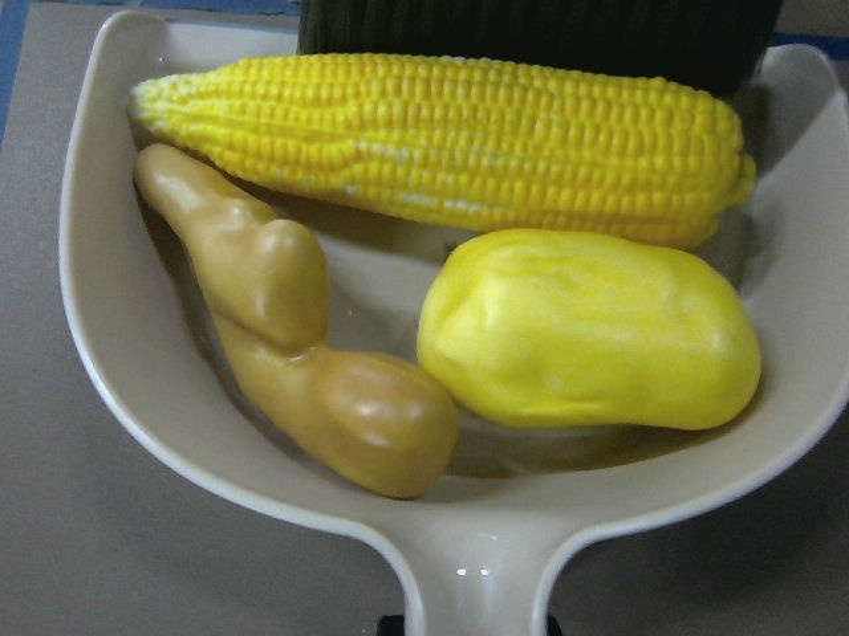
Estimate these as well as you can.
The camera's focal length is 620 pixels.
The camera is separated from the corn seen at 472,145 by 7 inches.
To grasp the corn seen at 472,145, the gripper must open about 2 inches.
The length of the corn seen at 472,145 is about 7 inches.
